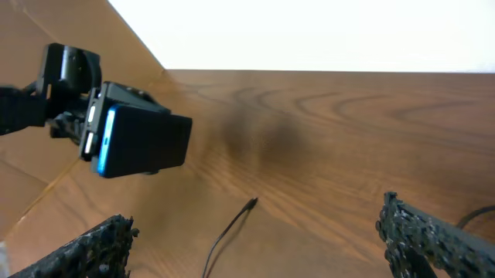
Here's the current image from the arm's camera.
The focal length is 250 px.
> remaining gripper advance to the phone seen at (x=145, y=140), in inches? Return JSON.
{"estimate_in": 6.5}
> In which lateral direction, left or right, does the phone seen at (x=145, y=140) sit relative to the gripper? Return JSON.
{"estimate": "left"}
